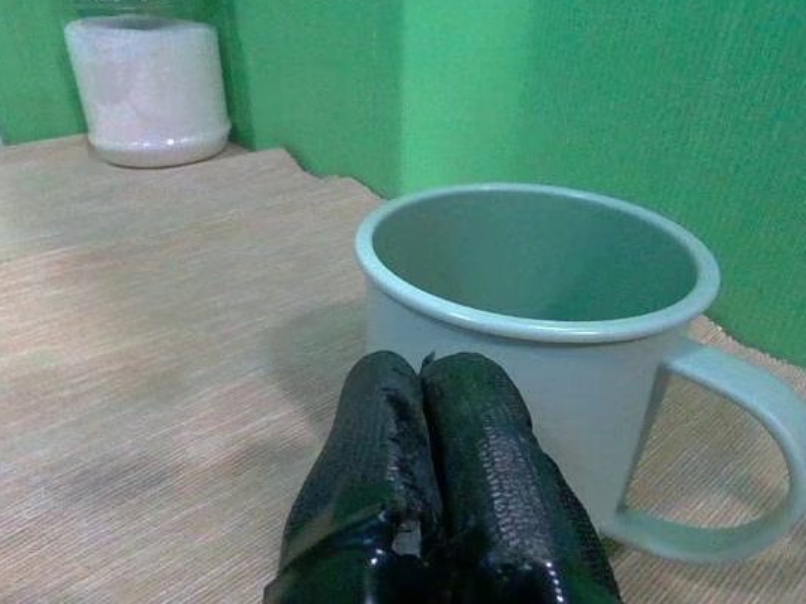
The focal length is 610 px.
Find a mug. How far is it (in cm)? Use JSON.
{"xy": [579, 289], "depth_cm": 17.5}
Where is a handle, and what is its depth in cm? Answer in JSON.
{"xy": [706, 365], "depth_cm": 12.6}
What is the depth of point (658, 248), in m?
0.154
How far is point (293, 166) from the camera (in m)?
0.438
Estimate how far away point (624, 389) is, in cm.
12.5
